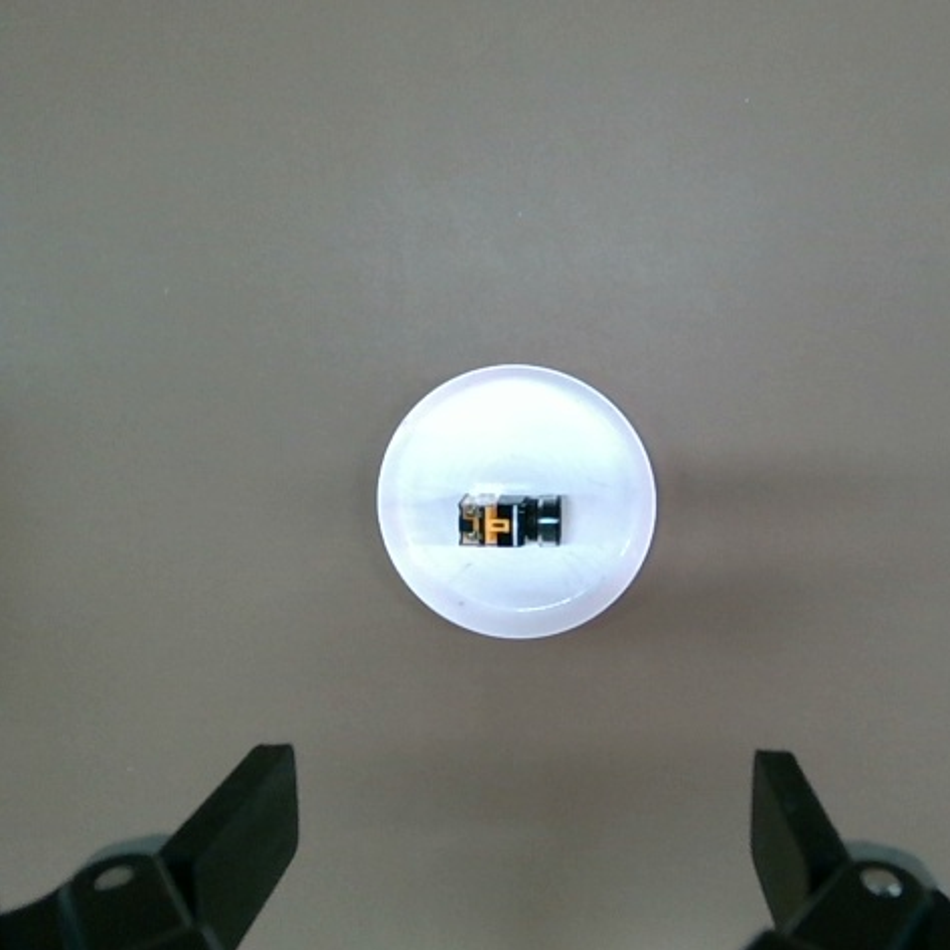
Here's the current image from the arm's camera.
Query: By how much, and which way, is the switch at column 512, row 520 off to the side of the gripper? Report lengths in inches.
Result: left by 1.2 inches
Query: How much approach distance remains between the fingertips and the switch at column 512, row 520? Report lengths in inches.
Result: 13.2 inches
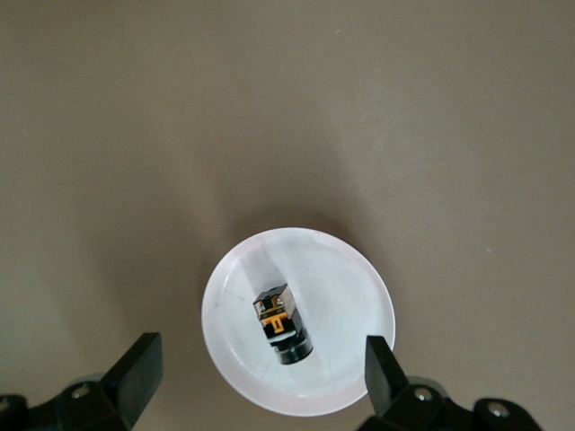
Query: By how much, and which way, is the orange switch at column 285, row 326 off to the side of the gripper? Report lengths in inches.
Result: right by 0.3 inches
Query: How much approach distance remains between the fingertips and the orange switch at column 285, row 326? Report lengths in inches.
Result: 5.4 inches
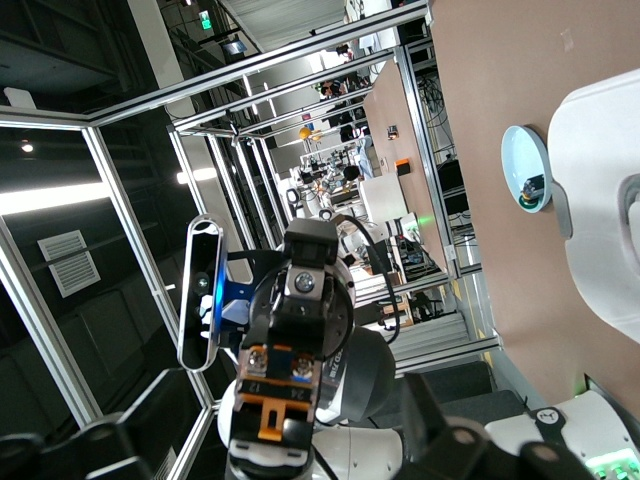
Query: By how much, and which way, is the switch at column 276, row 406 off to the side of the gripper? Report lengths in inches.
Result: left by 0.2 inches
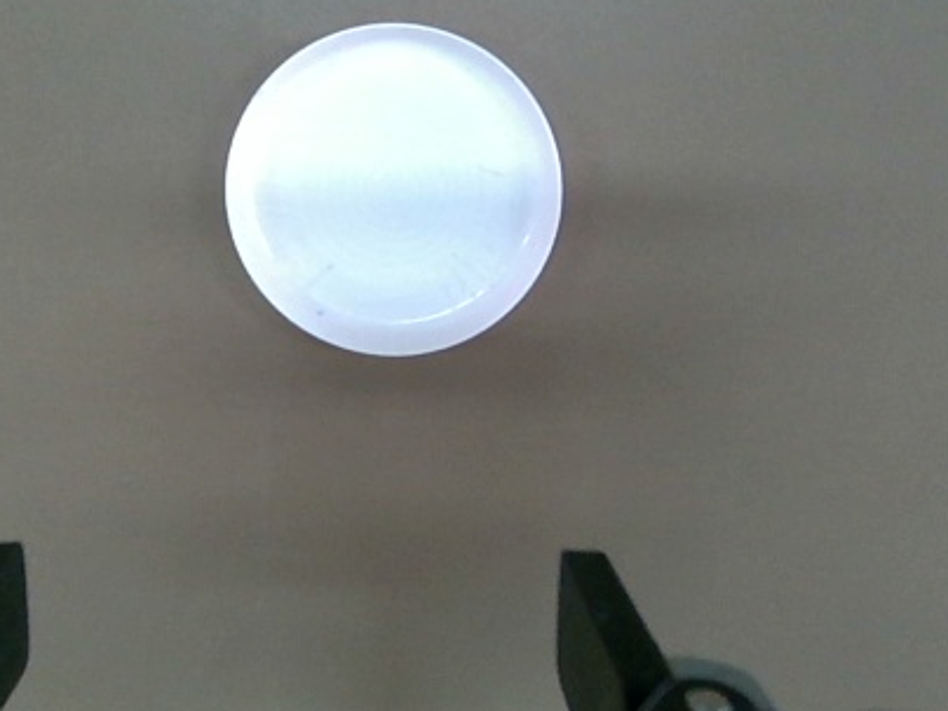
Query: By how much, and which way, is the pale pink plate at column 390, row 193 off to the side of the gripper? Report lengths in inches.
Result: right by 1.2 inches
